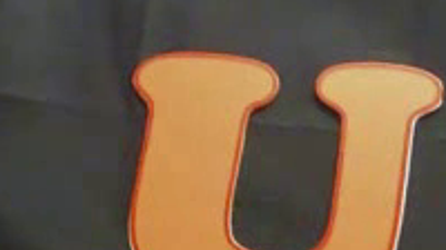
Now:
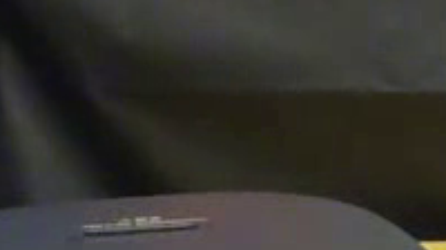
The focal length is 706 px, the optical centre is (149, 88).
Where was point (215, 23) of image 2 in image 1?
out of view
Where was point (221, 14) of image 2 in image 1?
out of view
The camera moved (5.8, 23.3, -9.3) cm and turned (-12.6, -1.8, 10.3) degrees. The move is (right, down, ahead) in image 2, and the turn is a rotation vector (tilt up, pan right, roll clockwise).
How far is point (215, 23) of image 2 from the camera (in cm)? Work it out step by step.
In image 1: out of view, so can't triangulate
Estimated depth ≈ 76.3 cm
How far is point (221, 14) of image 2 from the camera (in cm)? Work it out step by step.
In image 1: out of view, so can't triangulate
Estimated depth ≈ 76.1 cm
